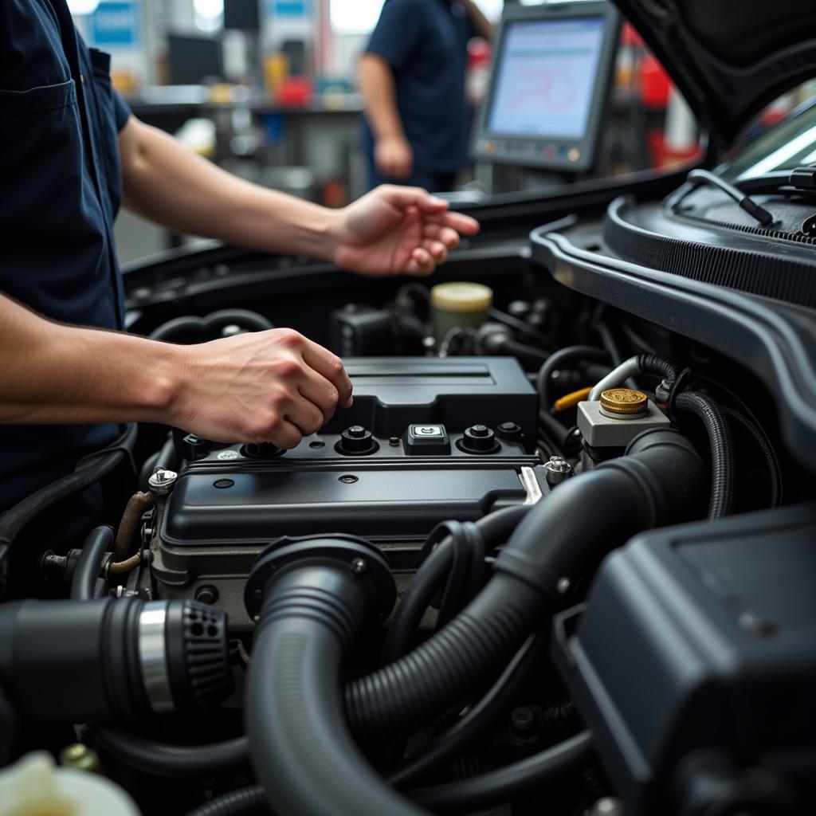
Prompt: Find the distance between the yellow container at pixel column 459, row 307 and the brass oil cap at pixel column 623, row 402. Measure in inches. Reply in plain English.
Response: Straight-line distance, the yellow container at pixel column 459, row 307 to the brass oil cap at pixel column 623, row 402: 17.1 inches.

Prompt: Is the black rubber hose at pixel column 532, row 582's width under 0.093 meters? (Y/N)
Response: Y

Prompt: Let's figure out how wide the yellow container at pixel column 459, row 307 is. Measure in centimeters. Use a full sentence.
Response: The yellow container at pixel column 459, row 307 has a width of 8.4 centimeters.

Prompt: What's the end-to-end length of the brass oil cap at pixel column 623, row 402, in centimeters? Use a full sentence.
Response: The estimated length of the brass oil cap at pixel column 623, row 402 is 4.1 centimeters.

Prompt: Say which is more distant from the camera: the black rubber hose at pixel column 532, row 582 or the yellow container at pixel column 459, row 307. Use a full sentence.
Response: Between the yellow container at pixel column 459, row 307 and the black rubber hose at pixel column 532, row 582, the one that lies farther from the camera is the yellow container.

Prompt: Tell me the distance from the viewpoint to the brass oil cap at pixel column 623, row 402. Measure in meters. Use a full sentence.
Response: The camera sees the brass oil cap at pixel column 623, row 402 at a depth of 1.127 meters.

